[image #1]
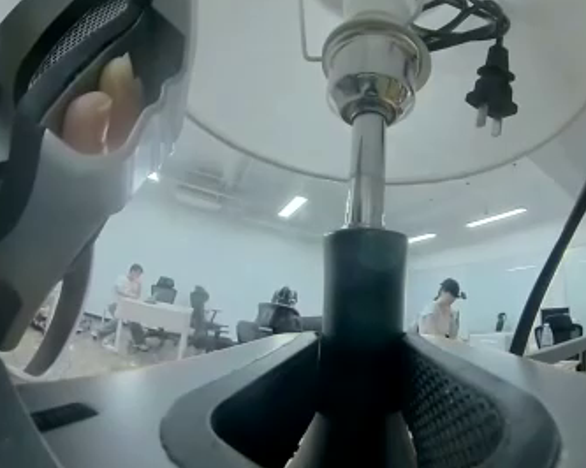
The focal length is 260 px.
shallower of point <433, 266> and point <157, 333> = Point <157, 333>
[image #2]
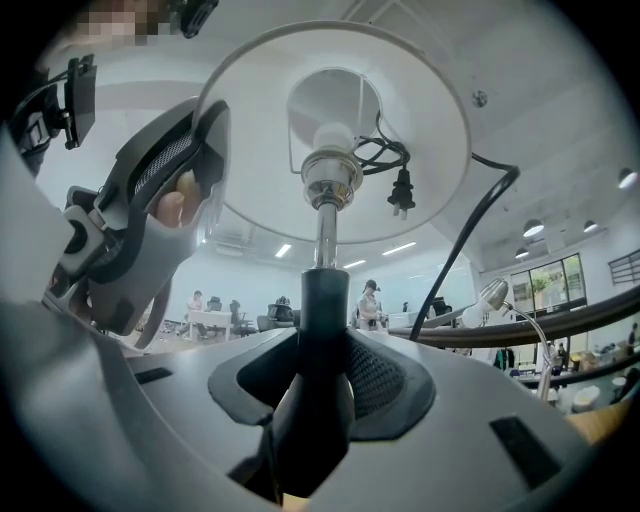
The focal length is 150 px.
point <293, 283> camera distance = 5.82 m
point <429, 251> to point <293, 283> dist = 5.11 m
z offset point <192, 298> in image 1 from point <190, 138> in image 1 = 0.95 m
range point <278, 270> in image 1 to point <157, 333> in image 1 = 2.67 m
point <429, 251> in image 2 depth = 4.52 m
